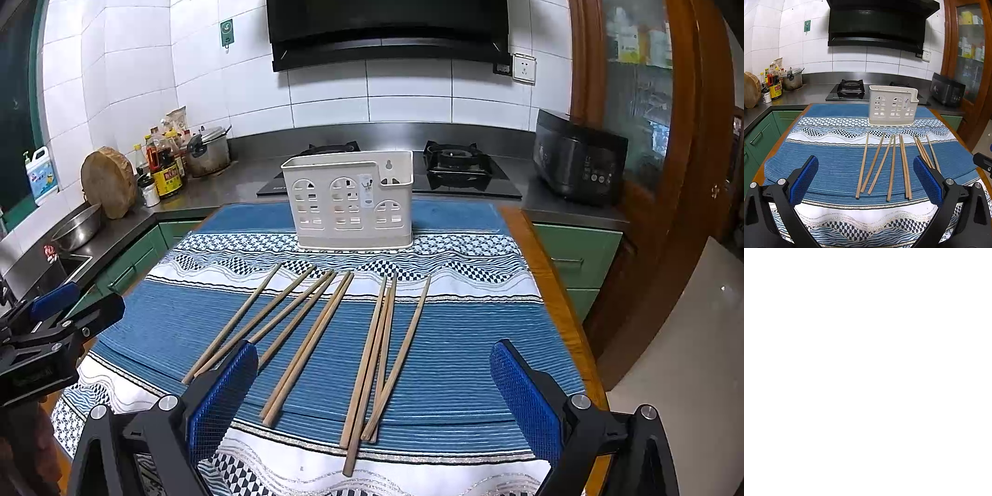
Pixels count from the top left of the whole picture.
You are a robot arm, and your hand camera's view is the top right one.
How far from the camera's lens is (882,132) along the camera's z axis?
42.5cm

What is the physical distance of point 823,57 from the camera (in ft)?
3.13

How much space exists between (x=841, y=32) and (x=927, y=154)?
109.1cm

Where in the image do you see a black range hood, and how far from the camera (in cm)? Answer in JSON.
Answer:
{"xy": [880, 22], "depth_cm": 73.5}

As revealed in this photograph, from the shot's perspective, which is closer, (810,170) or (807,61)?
(810,170)

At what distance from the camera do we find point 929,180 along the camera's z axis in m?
0.08

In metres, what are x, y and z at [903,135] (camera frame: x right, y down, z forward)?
(0.127, 0.041, 0.414)

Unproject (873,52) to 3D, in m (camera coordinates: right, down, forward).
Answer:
(0.052, -0.675, 0.971)

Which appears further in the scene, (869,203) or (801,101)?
(801,101)

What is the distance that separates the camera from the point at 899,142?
1.243 ft

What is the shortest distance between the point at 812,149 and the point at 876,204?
0.24 metres

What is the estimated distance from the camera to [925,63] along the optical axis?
102.7 cm

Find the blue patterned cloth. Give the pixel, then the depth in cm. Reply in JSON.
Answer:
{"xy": [830, 164], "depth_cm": 29.0}

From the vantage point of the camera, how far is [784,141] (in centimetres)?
33.6

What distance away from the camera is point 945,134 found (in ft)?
1.40

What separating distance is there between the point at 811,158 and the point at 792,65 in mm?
1309

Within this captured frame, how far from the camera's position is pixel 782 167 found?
0.798ft

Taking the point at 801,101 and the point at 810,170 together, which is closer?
the point at 810,170

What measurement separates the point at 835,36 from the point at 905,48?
65.5 centimetres
